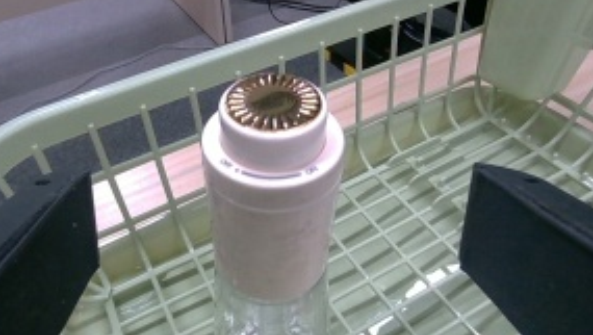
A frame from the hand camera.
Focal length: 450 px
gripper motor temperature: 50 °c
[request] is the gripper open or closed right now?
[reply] it's open
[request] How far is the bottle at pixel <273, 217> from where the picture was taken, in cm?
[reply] 13.1
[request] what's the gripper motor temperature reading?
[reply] 50 °c
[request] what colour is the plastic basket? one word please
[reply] green
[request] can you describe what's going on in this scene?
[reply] a pale pink cylindrical item with a shiny gold patterned top and a clear lower part stands in a light green plastic basket. two dark gripper fingers are spread on either side of the view. behind the basket there's a light wood-look surface and a grey floor with a cable on it.
